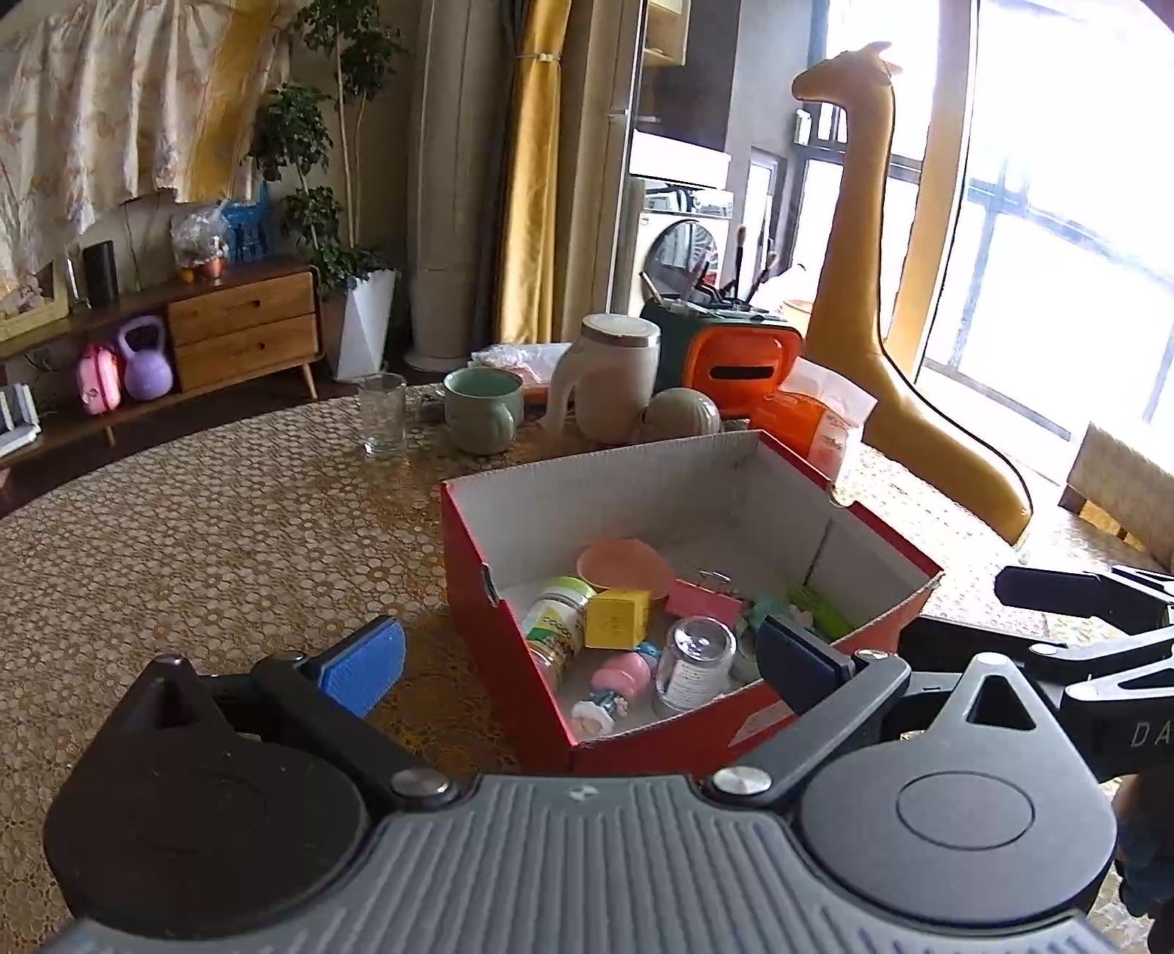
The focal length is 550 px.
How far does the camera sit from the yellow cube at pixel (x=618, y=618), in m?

Around 0.322 m.

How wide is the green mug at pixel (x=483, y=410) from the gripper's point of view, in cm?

Around 8.2 cm, I'd say.

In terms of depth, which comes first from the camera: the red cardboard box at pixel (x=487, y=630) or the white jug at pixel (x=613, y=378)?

The red cardboard box is closest.

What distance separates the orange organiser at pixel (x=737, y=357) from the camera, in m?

Close to 0.644 m.

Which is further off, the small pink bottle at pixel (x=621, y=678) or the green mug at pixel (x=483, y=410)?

I'd go with the green mug.

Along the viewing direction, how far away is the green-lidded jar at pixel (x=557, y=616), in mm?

Estimated at 337 mm.

